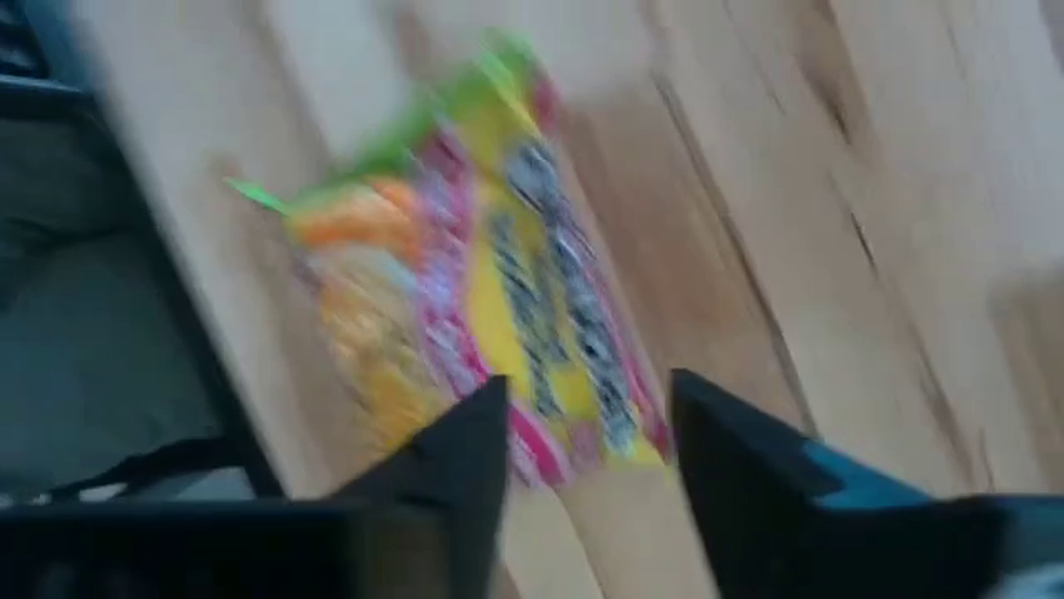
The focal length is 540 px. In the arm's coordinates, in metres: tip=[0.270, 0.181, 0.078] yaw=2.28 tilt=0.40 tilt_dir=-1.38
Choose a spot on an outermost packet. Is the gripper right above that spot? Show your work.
Outermost packet: at (459, 292)
Spot straight below the gripper: (659, 316)
Offset right in the picture ≈ -0.072 m
Offset up in the picture ≈ 0.007 m
Picture right, in the arm's axes = (cos(yaw), sin(yaw)) = (cos(2.28), sin(2.28)) = (-0.651, 0.759)
Picture up, in the arm's axes = (-sin(yaw), cos(yaw)) = (-0.759, -0.651)
Move = offset right * picture right + offset up * picture up = -0.072 * (-0.651, 0.759) + 0.007 * (-0.759, -0.651) = (0.042, -0.059) m
Target = tip + move = (0.270, 0.181) + (0.042, -0.059) = (0.312, 0.122) m
Distance to move = sqrt(0.042^2 + (-0.059)^2) = 0.072 m
Lined up (within 0.02 m)? 0.072 >= 0.02, so no
